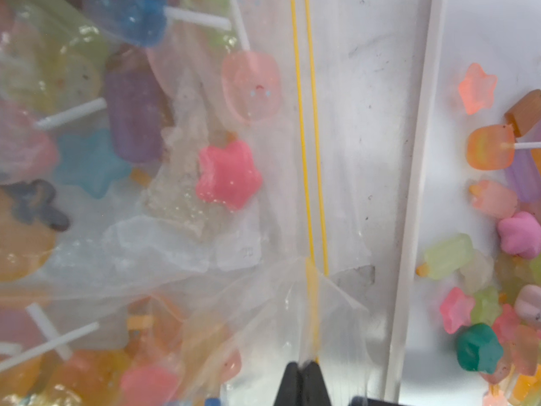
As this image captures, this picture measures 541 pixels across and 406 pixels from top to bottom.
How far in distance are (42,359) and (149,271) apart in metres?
0.037

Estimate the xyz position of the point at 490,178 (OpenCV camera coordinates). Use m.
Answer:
(0.115, -0.012, 0.136)

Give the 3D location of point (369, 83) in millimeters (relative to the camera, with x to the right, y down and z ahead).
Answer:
(44, -49, 124)

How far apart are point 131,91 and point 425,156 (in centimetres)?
11.9

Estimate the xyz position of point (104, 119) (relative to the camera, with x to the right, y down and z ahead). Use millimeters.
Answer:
(-50, -24, 97)

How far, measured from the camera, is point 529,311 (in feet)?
0.428

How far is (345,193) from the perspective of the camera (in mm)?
124

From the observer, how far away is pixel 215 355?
0.110 metres

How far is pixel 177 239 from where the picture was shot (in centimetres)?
10.8

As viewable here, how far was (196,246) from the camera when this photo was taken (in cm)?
11.0

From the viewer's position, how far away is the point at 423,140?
0.127 m

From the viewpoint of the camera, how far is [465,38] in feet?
0.428

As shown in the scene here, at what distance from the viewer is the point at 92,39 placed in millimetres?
92

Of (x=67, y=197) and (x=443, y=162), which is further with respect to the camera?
(x=443, y=162)

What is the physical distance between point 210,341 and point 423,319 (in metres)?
0.102

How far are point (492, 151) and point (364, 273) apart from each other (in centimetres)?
8.5

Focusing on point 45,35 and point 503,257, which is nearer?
point 45,35

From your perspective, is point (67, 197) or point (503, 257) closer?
point (67, 197)

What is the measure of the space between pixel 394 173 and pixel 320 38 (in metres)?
0.063

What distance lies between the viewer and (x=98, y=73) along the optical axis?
9.4 centimetres

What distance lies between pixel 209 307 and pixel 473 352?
0.425ft
